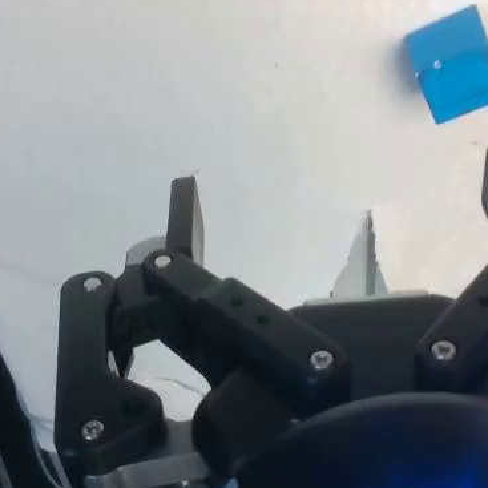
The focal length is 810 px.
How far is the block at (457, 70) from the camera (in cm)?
55.4
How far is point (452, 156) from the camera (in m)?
0.65
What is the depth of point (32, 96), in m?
0.62
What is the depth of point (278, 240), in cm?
72.0
